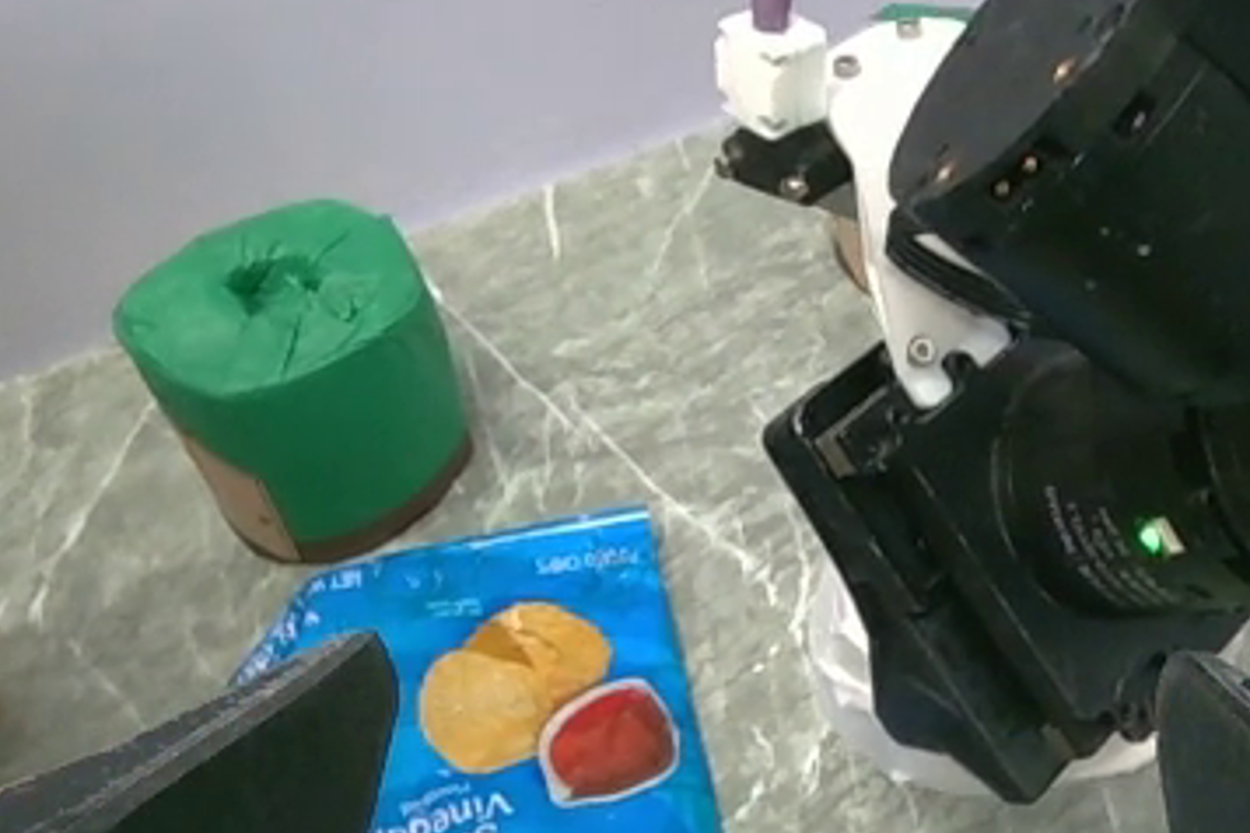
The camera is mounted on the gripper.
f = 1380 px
**Suppose the fingers open to 5.3 centimeters. Is the green roll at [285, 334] too wide to slip between them?
A) No
B) Yes**
B)

**For horizontal centring in the photo, must the green roll travel left or right?
A) left
B) right**
B)

